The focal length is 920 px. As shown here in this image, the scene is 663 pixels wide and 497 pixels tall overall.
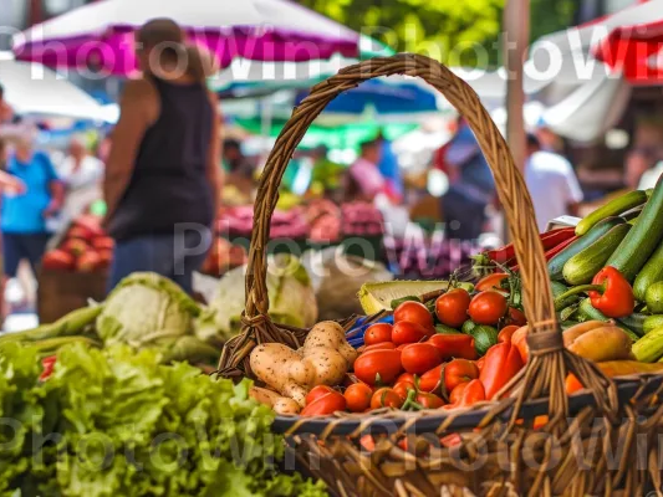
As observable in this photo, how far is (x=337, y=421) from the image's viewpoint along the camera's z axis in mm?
1649

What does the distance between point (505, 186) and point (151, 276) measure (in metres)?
2.62

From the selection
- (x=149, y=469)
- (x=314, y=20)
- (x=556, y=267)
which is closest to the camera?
(x=149, y=469)

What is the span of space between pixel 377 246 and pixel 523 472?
211 inches

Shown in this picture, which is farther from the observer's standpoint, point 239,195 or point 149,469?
point 239,195

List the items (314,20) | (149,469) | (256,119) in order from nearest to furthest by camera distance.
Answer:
(149,469)
(314,20)
(256,119)

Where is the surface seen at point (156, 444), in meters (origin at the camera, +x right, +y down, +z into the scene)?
(-0.30, 0.33, 1.57)

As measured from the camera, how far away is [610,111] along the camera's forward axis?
39.5 feet

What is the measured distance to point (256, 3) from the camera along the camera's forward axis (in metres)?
6.29

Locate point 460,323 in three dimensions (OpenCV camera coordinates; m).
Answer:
(0.33, 0.19, 2.37)

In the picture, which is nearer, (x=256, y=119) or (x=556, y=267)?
(x=556, y=267)

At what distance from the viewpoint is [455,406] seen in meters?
1.81

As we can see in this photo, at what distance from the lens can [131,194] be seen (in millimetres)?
4967

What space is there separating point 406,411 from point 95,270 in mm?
4954

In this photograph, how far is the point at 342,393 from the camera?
2156mm

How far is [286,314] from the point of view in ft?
13.3

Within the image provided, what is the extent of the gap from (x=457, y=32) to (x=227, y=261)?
8.85 meters

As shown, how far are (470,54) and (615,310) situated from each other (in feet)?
46.3

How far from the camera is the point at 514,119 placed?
3.97 meters

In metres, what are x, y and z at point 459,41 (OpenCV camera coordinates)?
(1.94, -3.14, 13.91)

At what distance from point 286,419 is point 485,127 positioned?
0.66m

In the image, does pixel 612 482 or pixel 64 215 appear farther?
pixel 64 215

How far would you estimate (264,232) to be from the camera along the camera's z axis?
218 centimetres
